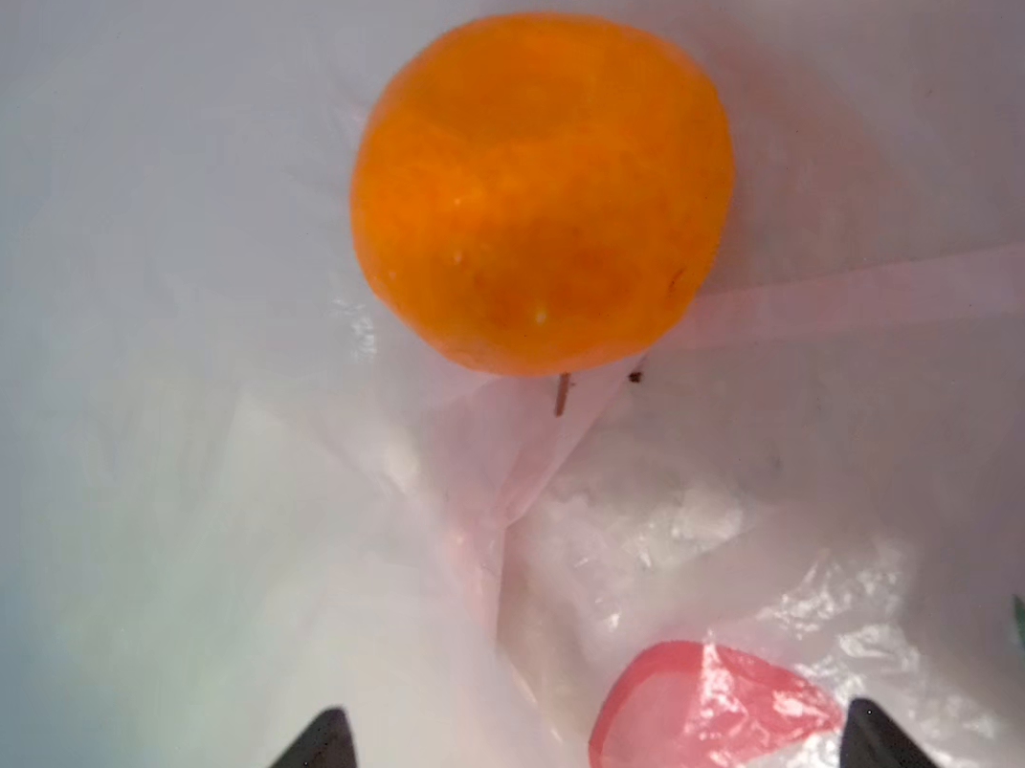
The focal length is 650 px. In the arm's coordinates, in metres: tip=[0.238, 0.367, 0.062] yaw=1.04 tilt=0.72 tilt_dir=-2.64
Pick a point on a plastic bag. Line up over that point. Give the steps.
Plastic bag: pixel (945, 164)
Where the gripper would land: (721, 597)
Gap right in the picture ~ 0.036 m
Gap up in the picture ~ 0.078 m
Picture right, in the arm's axes = (cos(yaw), sin(yaw)) = (cos(1.04), sin(1.04)) = (0.506, 0.862)
Picture up, in the arm's axes = (-sin(yaw), cos(yaw)) = (-0.862, 0.506)
Move = gap right * picture right + gap up * picture up = 0.036 * (0.506, 0.862) + 0.078 * (-0.862, 0.506) = (-0.049, 0.071) m
New position = tip + move = (0.238, 0.367) + (-0.049, 0.071) = (0.189, 0.438) m
Distance to move = sqrt((-0.049)**2 + 0.071**2) = 0.086 m
Lined up before the move (within 0.02 m)? 0.086 >= 0.02, so no
